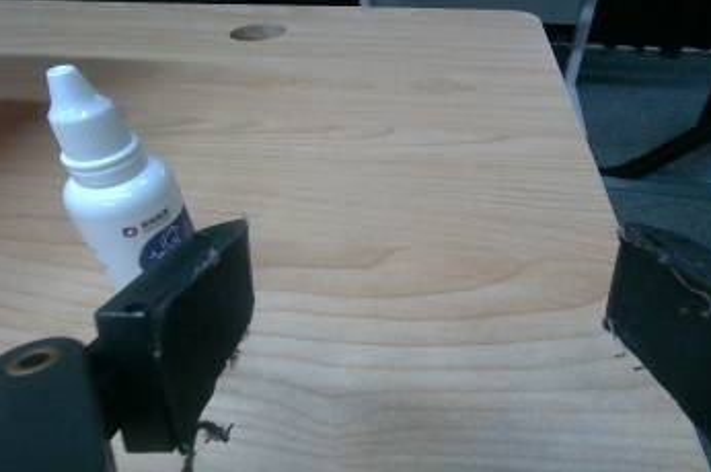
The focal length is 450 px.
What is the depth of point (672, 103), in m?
1.633
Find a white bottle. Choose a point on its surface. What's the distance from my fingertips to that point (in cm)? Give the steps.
Where the fingertips would meet: at (420, 251), depth ≈ 11.2 cm
White bottle: at (122, 191), depth ≈ 12.7 cm
Forward = object depth - fingertip depth = 12.7 - 11.2 = 1.5 cm
Right of the fingertips ≈ -8.4 cm
Down from the fingertips ≈ -1.6 cm
Distance = √(forward² + right² + down²) = √(1.5² + (-8.4)² + (-1.6)²) = 8.7 cm
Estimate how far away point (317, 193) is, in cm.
21.3
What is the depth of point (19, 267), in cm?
17.7
